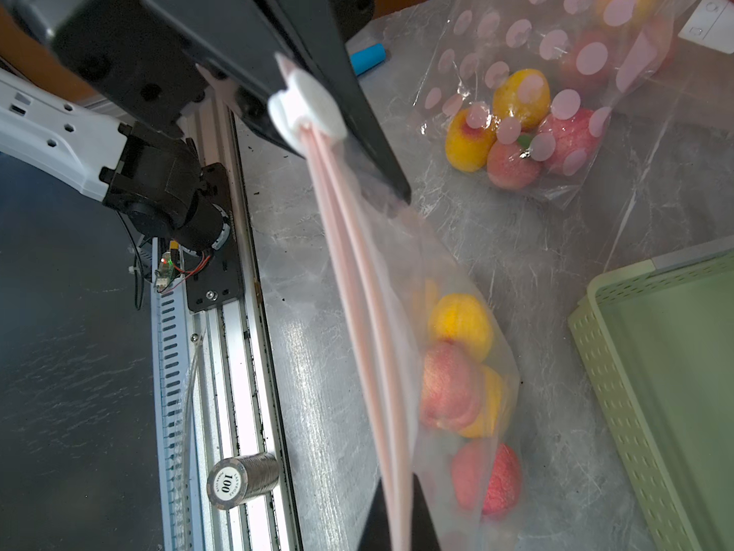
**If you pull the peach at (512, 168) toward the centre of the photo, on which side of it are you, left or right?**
left

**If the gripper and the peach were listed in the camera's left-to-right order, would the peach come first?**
no

